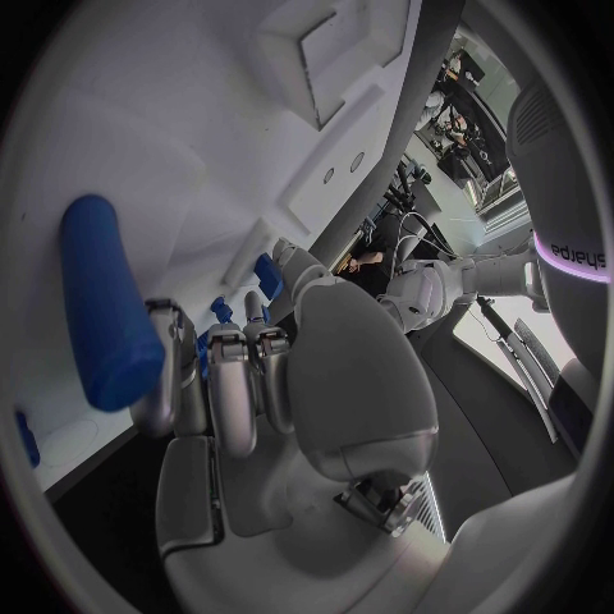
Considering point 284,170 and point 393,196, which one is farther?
point 393,196

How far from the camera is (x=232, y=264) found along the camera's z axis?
11.7 cm

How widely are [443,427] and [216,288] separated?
2155 mm

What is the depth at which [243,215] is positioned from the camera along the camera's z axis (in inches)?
3.62

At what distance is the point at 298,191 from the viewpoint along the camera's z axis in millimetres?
110

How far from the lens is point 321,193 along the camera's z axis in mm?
140

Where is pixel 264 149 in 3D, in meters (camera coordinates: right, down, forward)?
(-0.018, -0.060, 0.068)

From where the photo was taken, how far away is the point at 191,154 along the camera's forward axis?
0.038 meters

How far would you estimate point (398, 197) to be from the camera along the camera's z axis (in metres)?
0.686

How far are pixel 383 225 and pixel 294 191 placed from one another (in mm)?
1580

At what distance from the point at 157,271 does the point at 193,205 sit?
1.01 inches

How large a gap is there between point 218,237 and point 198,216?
2.1 centimetres

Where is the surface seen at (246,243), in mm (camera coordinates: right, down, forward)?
(-39, -35, 114)

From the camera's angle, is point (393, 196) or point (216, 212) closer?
point (216, 212)

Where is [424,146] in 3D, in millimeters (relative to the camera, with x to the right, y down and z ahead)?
(2023, -2130, 1950)

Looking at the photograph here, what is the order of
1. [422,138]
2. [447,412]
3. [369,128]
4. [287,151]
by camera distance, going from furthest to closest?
[422,138], [447,412], [369,128], [287,151]

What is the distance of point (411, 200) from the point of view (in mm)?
643

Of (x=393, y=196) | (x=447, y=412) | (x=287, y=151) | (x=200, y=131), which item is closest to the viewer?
(x=200, y=131)

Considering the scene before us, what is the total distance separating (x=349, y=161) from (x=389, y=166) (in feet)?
0.986

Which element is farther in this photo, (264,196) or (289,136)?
(264,196)

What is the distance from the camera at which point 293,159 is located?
0.090 m

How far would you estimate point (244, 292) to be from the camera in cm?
17.0
